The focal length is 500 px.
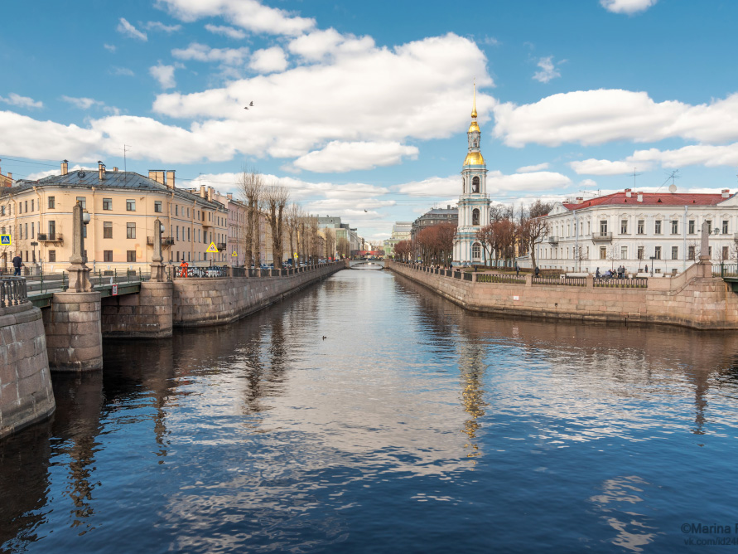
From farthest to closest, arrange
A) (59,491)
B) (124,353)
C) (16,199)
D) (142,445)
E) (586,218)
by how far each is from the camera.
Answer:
(586,218) > (16,199) > (124,353) > (142,445) > (59,491)

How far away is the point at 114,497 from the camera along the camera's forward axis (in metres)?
11.6

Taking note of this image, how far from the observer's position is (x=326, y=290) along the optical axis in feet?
260

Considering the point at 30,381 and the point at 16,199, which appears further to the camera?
the point at 16,199

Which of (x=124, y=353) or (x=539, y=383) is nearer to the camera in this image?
(x=539, y=383)

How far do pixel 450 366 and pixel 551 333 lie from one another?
14.1 metres

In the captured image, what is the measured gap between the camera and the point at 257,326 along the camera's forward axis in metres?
39.3

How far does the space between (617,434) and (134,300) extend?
1115 inches

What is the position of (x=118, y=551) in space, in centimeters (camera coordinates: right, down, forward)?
(-478, 522, 954)

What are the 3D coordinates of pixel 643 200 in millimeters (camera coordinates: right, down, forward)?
(40673, -11343, 73430)

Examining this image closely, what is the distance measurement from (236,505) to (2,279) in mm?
10000

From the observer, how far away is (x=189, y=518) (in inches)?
420

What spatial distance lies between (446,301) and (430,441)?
46347 mm

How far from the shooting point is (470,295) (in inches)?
1984

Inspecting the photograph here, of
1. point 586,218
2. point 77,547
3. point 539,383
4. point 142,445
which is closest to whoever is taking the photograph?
point 77,547

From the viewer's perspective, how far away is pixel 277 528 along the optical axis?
1029cm

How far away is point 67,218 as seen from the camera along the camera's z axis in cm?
5534

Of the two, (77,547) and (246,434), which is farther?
(246,434)

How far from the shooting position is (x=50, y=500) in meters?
11.4

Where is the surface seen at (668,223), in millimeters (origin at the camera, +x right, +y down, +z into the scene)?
(43081, -7677, 71277)

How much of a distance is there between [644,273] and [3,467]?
236 feet

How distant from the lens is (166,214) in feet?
198

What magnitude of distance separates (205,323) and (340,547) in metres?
29.8
